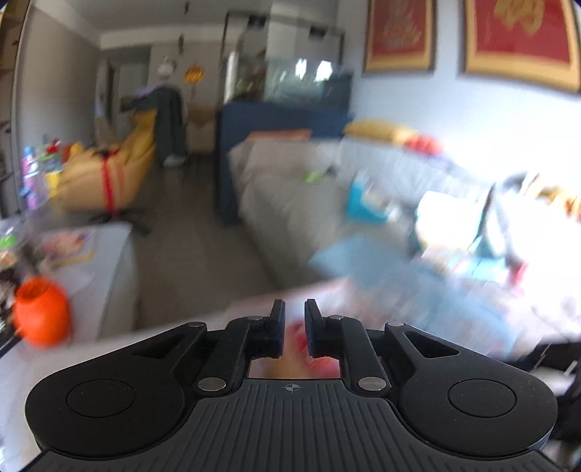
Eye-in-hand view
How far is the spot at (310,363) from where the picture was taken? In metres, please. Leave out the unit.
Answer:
0.31
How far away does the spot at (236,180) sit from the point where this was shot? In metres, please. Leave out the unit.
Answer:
1.73
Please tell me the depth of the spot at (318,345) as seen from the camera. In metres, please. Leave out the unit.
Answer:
0.10
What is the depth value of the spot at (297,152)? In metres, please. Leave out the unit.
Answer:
1.63
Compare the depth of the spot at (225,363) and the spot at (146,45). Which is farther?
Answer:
spot at (146,45)
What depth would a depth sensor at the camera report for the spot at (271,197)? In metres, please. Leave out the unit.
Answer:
1.29
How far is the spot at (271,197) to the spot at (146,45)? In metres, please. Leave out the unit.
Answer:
4.74
